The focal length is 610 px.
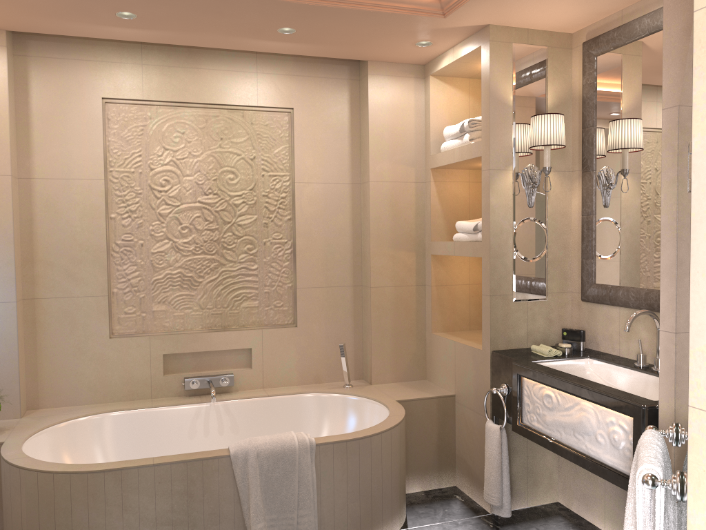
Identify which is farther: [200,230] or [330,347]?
[330,347]

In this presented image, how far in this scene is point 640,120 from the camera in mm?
2761

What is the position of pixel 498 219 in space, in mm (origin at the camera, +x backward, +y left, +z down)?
(-3116, -740, -230)

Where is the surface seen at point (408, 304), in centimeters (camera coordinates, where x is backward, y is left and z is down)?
(-381, -35, 25)

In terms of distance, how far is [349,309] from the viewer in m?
3.84

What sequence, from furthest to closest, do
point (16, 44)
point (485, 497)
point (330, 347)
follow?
point (330, 347) > point (16, 44) > point (485, 497)

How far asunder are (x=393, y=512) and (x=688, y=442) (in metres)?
2.17

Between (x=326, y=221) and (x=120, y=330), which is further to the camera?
(x=326, y=221)

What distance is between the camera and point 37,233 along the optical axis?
3.27m

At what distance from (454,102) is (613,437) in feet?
7.37

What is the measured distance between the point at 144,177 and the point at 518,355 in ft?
7.36

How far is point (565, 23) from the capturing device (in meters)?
3.05

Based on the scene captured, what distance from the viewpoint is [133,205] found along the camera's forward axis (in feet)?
11.3

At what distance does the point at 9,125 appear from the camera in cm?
307

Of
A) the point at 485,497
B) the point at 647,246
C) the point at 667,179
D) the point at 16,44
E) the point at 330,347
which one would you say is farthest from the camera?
the point at 330,347

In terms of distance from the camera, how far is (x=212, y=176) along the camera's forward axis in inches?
140

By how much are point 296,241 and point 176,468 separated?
1598 mm

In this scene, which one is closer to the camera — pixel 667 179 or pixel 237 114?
pixel 667 179

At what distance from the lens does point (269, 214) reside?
12.1 ft

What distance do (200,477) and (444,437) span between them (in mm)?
1501

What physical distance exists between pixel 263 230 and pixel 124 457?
1464 mm

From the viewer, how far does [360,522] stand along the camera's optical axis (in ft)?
9.18

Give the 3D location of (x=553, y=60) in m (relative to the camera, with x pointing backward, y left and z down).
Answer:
(-3.18, -1.04, -1.06)
